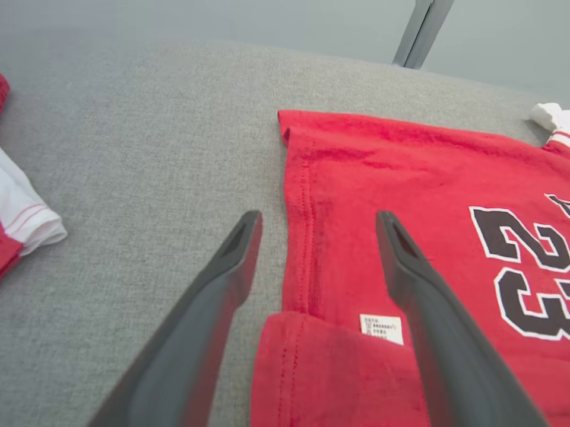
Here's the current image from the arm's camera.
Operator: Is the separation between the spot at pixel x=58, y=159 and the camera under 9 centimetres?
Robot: No.
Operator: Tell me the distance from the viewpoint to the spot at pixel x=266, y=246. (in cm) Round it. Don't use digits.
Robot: Eighteen centimetres.
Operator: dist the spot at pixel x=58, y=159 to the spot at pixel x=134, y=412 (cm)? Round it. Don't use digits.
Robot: Twenty-one centimetres.
